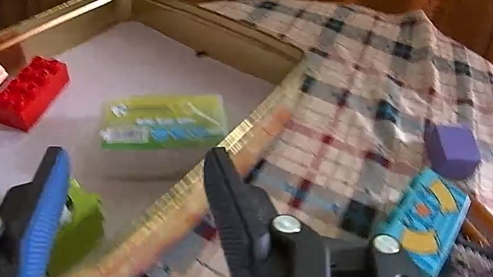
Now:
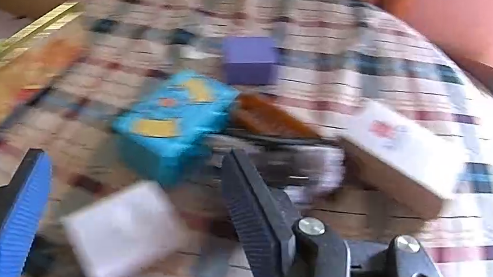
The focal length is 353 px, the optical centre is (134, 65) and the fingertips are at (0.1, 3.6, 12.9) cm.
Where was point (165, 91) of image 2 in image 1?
[420, 195]
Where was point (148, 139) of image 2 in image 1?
[418, 255]
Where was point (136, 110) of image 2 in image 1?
[397, 216]
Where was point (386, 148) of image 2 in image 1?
out of view
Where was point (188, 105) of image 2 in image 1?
[440, 215]
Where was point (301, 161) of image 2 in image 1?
out of view
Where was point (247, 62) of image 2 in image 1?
[462, 159]
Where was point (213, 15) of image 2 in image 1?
[405, 86]
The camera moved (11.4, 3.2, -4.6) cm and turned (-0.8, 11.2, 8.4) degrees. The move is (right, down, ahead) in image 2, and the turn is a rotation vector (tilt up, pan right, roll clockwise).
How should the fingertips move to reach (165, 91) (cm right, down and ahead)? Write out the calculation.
Same point in image 1: (420, 195)
Lens distortion: too large to triangulate
Depth ~ 20.8 cm
Right of the camera = (x - centre x) * depth / focal length = (165 - 134) * 20.8 / 353 = 1.8 cm
Down from the camera = (y - centre y) * depth / focal length = (91 - 65) * 20.8 / 353 = 1.5 cm
Offset = (right, down, depth) - fingertips = (1.8, 1.5, 20.8) - (0.1, 3.6, 12.9) = (1.7, -2.1, 7.9) cm
Between the fingers? no
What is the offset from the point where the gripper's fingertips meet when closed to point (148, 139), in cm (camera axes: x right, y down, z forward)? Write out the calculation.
Same point in image 1: (418, 255)
Lens distortion: too large to triangulate
Depth ~ 17.8 cm
Right of the camera = (x - centre x) * depth / focal length = (148 - 134) * 17.8 / 353 = 0.7 cm
Down from the camera = (y - centre y) * depth / focal length = (139 - 65) * 17.8 / 353 = 3.7 cm
Offset = (right, down, depth) - fingertips = (0.7, 3.7, 17.8) - (0.1, 3.6, 12.9) = (0.6, 0.1, 4.9) cm
Between the fingers? no
